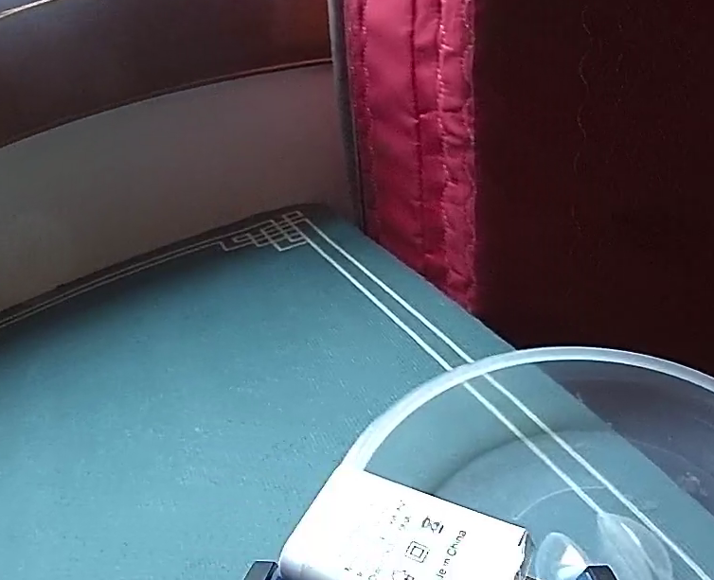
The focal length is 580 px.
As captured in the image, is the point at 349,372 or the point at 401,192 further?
the point at 401,192

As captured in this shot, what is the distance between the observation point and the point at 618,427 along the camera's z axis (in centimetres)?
27.2

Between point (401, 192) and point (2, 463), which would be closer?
point (2, 463)

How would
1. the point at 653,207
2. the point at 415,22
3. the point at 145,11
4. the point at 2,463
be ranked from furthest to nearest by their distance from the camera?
the point at 145,11, the point at 653,207, the point at 415,22, the point at 2,463

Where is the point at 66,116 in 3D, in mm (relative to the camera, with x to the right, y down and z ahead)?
(-249, -161, 445)

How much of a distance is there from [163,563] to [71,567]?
5.1 centimetres

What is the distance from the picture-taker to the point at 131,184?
50.4 centimetres

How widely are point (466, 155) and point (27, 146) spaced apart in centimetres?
36.6

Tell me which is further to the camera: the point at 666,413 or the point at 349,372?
the point at 349,372

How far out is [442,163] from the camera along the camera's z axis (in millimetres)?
371

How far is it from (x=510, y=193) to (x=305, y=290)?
0.169 m

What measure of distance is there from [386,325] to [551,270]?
0.384 feet

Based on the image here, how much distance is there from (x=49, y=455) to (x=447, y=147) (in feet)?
1.002

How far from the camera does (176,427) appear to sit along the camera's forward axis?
31.4cm

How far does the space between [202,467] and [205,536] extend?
0.151 ft

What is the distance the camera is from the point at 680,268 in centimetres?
43.4

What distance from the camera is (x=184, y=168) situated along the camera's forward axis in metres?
0.522

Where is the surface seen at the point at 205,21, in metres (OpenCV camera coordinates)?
(-0.135, -0.241, 0.463)

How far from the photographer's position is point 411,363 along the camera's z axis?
1.121 feet

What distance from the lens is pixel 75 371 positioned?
14.85 inches

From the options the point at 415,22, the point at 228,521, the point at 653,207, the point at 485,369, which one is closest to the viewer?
the point at 228,521

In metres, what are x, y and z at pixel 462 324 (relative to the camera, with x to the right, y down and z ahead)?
(0.068, 0.022, 0.373)

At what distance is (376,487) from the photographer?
0.372 feet
